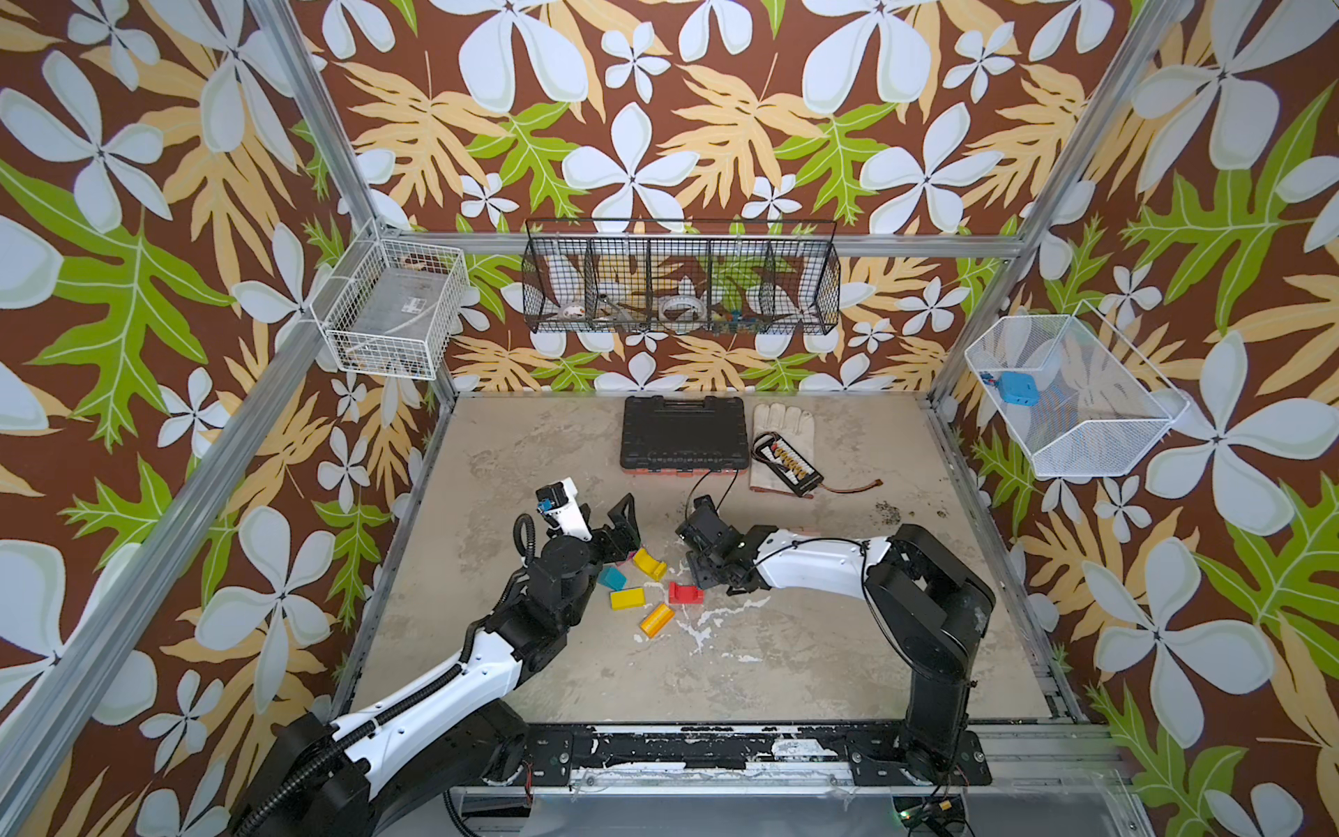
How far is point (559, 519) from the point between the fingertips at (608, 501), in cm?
12.3
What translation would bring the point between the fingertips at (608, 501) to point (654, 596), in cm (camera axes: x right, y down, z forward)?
6.9, 18.2, 11.4
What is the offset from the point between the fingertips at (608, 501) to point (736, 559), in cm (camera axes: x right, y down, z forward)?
18.4, 6.6, -11.6
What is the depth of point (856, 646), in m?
0.865
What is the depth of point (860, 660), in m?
0.848
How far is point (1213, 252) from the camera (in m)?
0.623
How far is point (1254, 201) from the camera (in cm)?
58.0
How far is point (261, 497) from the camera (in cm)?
68.5
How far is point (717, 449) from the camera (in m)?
1.076
